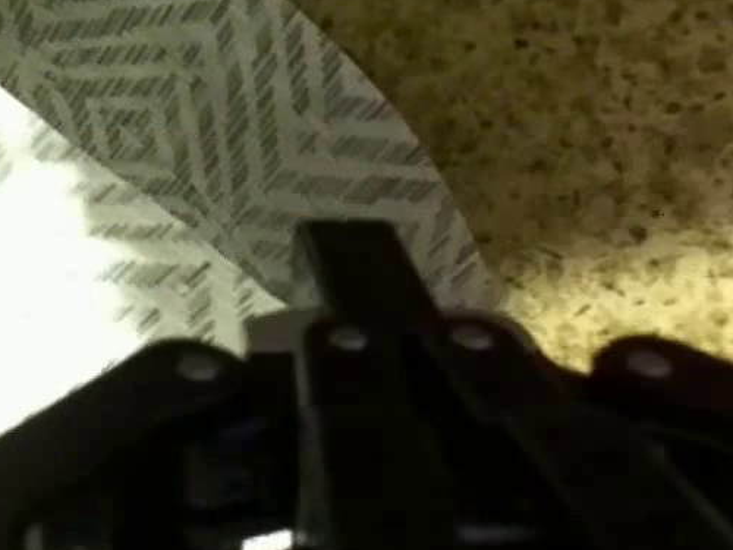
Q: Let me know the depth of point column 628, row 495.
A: 10.1 centimetres
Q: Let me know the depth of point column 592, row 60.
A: 21.8 centimetres
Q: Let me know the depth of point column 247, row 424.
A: 12.2 centimetres
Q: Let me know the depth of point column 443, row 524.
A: 9.4 centimetres
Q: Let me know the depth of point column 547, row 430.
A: 10.9 centimetres
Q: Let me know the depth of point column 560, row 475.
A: 10.2 centimetres
